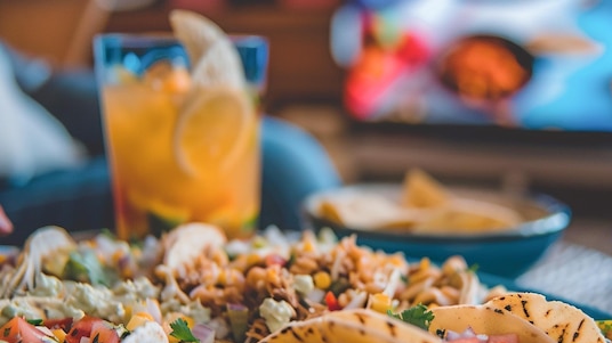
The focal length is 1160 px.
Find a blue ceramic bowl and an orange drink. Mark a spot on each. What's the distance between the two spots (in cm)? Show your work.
Blue ceramic bowl: pixel (467, 245), depth: about 62.9 cm
Orange drink: pixel (182, 127), depth: about 63.5 cm
Difference across the image: about 16.8 cm
Depth difference = 63.5 - 62.9 = 0.6 cm
Distance = sqrt(difference across the image^2 + depth difference^2) = sqrt(16.8^2 + 0.6^2) = 16.8 cm
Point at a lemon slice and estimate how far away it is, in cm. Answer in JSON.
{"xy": [211, 130], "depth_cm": 64.9}
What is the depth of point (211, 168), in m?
0.657
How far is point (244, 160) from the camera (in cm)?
67.6
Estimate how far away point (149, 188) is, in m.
0.652
